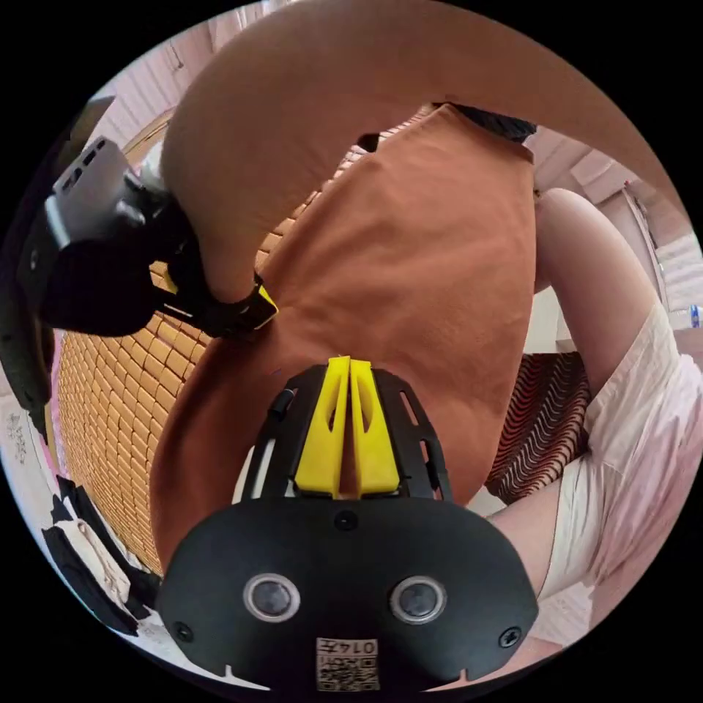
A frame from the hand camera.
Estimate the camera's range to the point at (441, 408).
Approx. 17.4 cm

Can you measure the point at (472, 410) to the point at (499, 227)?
Approx. 21.6 cm

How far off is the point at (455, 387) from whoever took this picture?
Approx. 17.5 cm

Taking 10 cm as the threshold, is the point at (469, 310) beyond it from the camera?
Yes

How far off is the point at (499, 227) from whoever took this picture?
Approx. 18.1 cm

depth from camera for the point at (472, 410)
Approx. 17.6 cm

